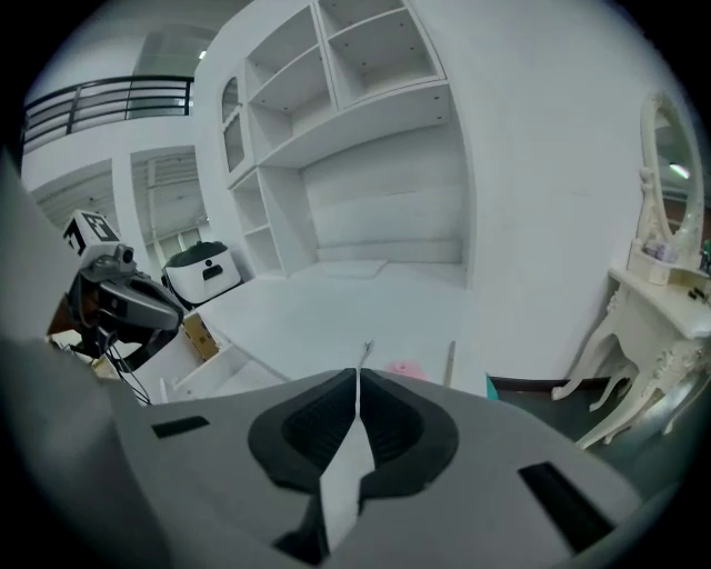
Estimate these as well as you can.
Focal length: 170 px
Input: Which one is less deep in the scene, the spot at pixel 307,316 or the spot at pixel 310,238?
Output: spot at pixel 307,316
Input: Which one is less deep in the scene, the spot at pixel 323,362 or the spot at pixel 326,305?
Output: spot at pixel 323,362
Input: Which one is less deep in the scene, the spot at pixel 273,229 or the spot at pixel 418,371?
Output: spot at pixel 418,371
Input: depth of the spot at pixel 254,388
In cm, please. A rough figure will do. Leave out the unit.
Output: 36
